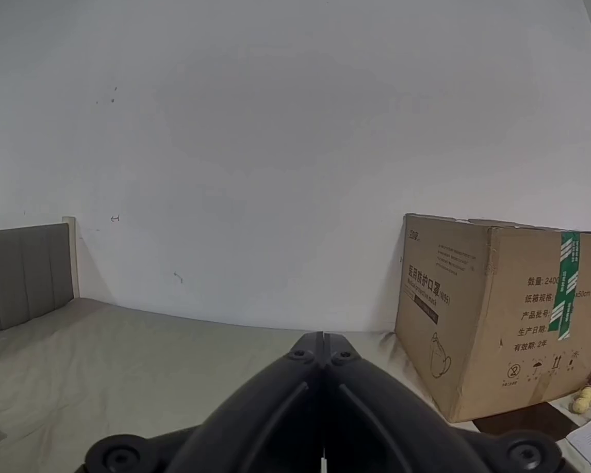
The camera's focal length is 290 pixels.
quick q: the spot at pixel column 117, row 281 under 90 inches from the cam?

yes

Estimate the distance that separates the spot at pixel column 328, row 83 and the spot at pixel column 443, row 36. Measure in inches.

24.4 inches

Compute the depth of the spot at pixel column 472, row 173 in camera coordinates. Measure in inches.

43.1 inches

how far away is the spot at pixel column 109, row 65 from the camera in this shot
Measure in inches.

43.8 inches

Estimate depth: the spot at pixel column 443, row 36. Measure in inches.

40.2 inches

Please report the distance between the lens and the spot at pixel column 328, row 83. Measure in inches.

42.8 inches

